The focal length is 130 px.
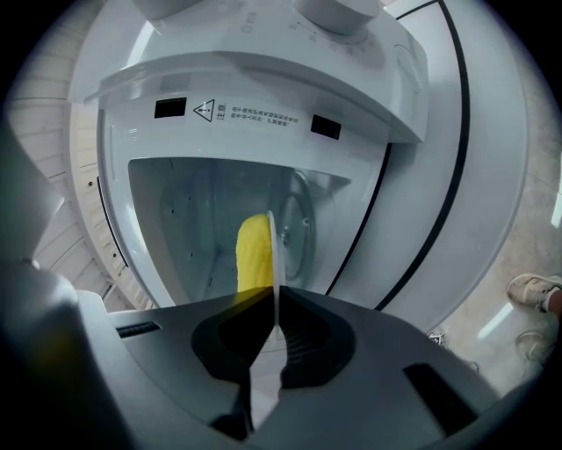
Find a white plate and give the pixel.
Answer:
[276,256]

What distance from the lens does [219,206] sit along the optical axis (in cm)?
33.3

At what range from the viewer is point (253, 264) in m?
0.115

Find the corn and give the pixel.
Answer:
(253, 256)

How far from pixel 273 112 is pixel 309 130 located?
2.6 centimetres

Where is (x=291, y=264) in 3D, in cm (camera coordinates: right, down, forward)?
(1.9, 7.7, 24.1)

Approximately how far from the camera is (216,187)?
306 millimetres

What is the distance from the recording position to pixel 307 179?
176mm

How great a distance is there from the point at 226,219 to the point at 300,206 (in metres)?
0.232

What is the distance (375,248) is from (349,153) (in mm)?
101

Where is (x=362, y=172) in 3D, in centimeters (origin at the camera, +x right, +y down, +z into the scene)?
(7.0, -4.3, 10.0)

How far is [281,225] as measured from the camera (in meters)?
0.307

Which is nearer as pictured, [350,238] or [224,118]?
[224,118]

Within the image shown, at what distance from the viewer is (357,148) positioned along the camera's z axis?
0.287 ft

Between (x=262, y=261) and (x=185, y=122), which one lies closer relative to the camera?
(x=185, y=122)

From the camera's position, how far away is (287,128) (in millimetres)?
75

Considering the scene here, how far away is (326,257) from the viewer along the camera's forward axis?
15.6 cm

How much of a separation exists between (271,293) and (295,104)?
0.134 meters

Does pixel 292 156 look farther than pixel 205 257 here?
No
